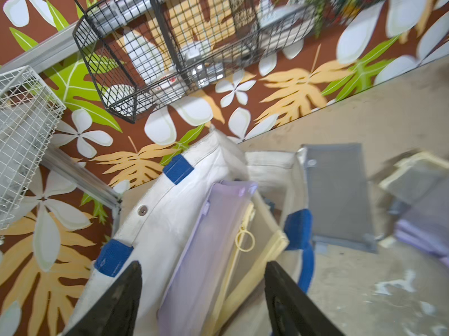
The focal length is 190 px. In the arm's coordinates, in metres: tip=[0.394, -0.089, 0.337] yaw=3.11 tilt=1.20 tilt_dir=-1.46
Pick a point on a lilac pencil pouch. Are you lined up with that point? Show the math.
Lilac pencil pouch: at (197, 233)
Spot straight below the gripper: (266, 318)
Gap right in the picture ≈ -0.074 m
Gap up in the picture ≈ 0.096 m
Picture right, in the arm's axes = (cos(yaw), sin(yaw)) = (cos(3.11), sin(3.11)) = (-1.000, 0.032)
Picture up, in the arm's axes = (-sin(yaw), cos(yaw)) = (-0.032, -1.000)
Move = gap right × picture right + gap up × picture up = -0.074 × (-1.000, 0.032) + 0.096 × (-0.032, -1.000) = (0.071, -0.098) m
Target = tip + move = (0.394, -0.089) + (0.071, -0.098) = (0.465, -0.187) m
Distance to move = √(0.071² + (-0.098)²) = 0.121 m
Lined up (within 0.02 m)? 0.121 ≥ 0.02, so no
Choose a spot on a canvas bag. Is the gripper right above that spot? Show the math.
Canvas bag: at (166, 210)
Spot straight below the gripper: (266, 318)
Gap right in the picture ≈ -0.114 m
Gap up in the picture ≈ 0.123 m
Picture right, in the arm's axes = (cos(yaw), sin(yaw)) = (cos(3.11), sin(3.11)) = (-1.000, 0.032)
Picture up, in the arm's axes = (-sin(yaw), cos(yaw)) = (-0.032, -1.000)
Move = gap right × picture right + gap up × picture up = -0.114 × (-1.000, 0.032) + 0.123 × (-0.032, -1.000) = (0.110, -0.127) m
Target = tip + move = (0.394, -0.089) + (0.110, -0.127) = (0.504, -0.216) m
Distance to move = √(0.110² + (-0.127)²) = 0.168 m
Lined up (within 0.02 m)? 0.168 ≥ 0.02, so no
